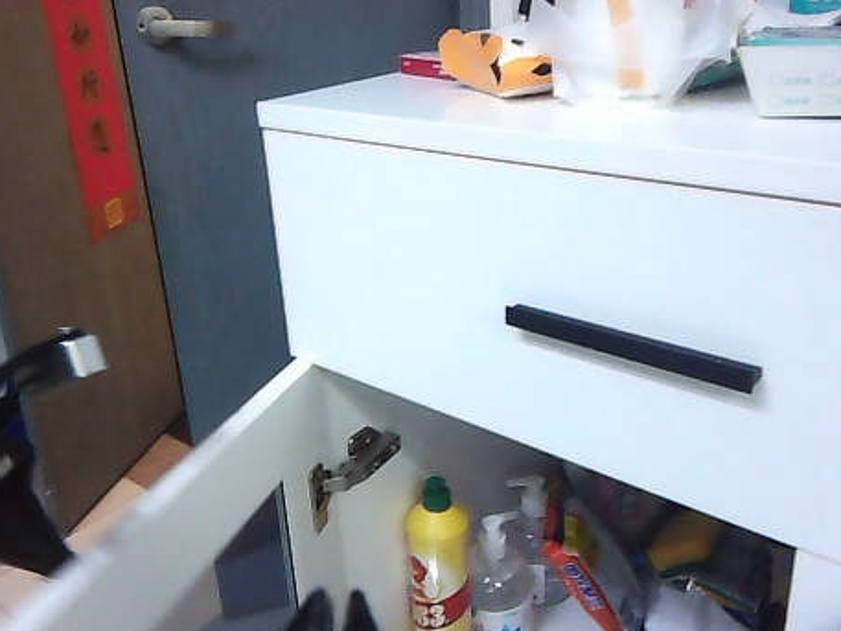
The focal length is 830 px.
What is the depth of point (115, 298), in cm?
208.2
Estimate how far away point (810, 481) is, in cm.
42.7
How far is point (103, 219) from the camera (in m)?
2.010
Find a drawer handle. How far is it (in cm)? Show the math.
Position in the image: (692, 363)
Opposite edges: (507, 314), (757, 381)
Apparent size = sqrt((757 - 507)^2 + (381 - 314)^2) = 259 px
True size ≈ 14.5 cm
Depth = focal length * true size / apparent size = 830 * 14.5 / 259 = 46.5 cm
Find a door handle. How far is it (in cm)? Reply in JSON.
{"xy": [157, 26], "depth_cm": 121.4}
